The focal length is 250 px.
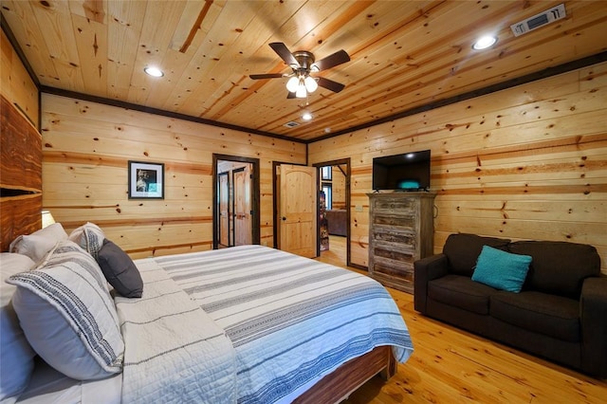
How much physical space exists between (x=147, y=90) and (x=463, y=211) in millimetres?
4338

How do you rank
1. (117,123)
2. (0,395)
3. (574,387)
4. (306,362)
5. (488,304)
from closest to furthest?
(0,395), (306,362), (574,387), (488,304), (117,123)

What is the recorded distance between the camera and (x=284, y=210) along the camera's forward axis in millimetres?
4887

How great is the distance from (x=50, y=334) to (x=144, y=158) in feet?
11.0

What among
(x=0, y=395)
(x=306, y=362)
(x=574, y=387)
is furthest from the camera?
(x=574, y=387)

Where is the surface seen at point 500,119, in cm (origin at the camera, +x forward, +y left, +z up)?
(296, -237, 99)

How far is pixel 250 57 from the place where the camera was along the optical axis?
7.55 feet

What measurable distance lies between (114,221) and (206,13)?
9.82ft

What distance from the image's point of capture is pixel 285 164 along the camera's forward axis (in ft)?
16.8

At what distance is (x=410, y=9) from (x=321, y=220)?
16.1 feet

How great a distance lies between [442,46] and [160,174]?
3861 mm

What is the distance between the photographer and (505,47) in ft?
7.21

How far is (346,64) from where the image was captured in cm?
241

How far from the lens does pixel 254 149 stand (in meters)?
4.76

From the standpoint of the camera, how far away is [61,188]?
3064 mm

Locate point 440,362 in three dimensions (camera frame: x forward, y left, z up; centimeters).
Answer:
(205, -115, -134)

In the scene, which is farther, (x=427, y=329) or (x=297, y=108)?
(x=297, y=108)

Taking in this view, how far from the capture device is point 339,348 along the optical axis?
140 cm

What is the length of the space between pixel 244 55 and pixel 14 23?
1.66 meters

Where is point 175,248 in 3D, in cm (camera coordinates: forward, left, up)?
(386, 201, -74)

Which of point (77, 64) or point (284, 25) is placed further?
point (77, 64)

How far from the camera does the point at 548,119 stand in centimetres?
265

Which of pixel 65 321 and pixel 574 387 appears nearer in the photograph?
pixel 65 321
